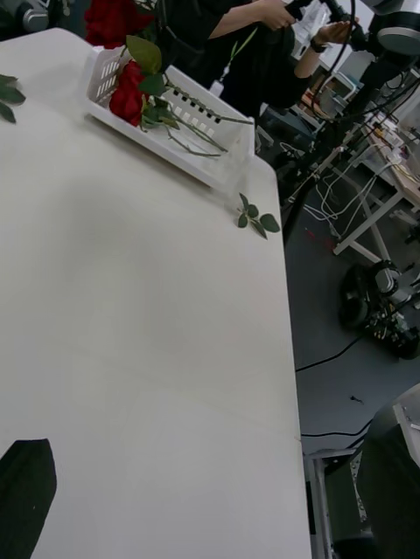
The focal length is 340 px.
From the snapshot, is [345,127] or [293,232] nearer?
[345,127]

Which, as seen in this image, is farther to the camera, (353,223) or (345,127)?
(353,223)

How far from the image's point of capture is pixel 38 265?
1.371ft

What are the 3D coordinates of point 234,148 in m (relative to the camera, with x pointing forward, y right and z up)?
(0.880, 0.069, 0.337)

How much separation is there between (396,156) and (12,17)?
2.947 m

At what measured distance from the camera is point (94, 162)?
61.1cm

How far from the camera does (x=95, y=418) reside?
13.50 inches

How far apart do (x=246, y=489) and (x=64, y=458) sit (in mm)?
202

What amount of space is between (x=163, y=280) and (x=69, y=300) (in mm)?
147

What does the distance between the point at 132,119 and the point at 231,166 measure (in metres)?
0.246

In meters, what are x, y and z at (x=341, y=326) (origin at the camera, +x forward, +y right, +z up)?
(2.203, 0.859, -0.300)

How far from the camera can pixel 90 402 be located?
0.351m

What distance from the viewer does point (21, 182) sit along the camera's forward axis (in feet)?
1.598

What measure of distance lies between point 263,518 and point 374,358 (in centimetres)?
206.0

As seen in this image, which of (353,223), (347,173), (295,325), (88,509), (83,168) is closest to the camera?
(88,509)

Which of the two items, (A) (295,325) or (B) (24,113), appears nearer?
(B) (24,113)

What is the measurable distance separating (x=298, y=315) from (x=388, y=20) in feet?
4.968

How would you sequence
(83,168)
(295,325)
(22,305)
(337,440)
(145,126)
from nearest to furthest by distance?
1. (22,305)
2. (83,168)
3. (145,126)
4. (337,440)
5. (295,325)

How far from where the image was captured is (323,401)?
1.692m

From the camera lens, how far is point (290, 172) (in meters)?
1.076

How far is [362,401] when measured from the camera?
6.043 ft

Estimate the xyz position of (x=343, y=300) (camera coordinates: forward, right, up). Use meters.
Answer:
(2.368, 0.935, -0.147)

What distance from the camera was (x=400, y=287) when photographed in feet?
7.427
